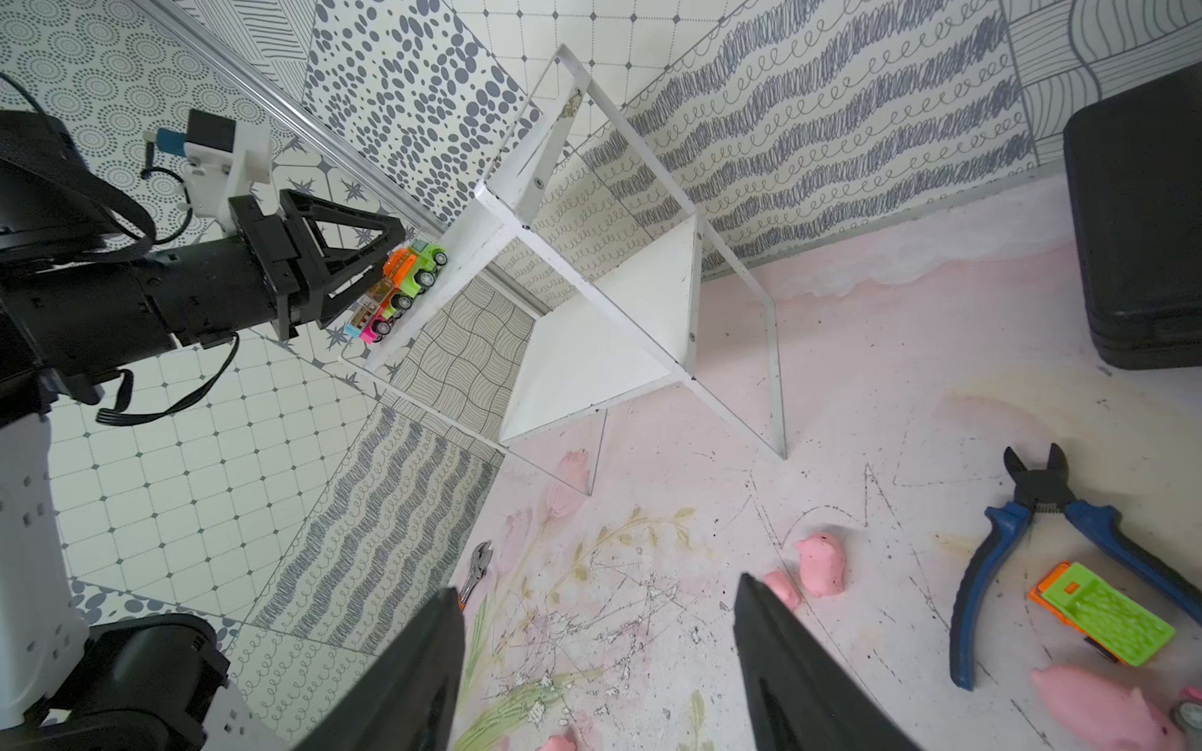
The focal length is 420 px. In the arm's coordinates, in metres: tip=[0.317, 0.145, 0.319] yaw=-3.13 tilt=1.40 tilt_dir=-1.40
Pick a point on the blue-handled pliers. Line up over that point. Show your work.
Blue-handled pliers: pixel (1038, 486)
Where the gripper would land: below the image
Offset right in the image ≈ 0.121 m
Offset up in the image ≈ 0.120 m
Image right, in the arm's axes = (cos(yaw), sin(yaw)) = (cos(-3.13), sin(-3.13)) = (-1.000, -0.012)
Image up, in the arm's axes = (-sin(yaw), cos(yaw)) = (0.012, -1.000)
Move = offset right · image right + offset up · image up = 0.121 · (-1.000, -0.012) + 0.120 · (0.012, -1.000) = (-0.120, -0.121) m
New position = tip + move = (0.317, 0.145) + (-0.120, -0.121) = (0.197, 0.024) m
Distance to move = √((-0.120)² + (-0.121)²) = 0.170 m
Lined up before the move (within 0.02 m)? 0.170 ≥ 0.02, so no
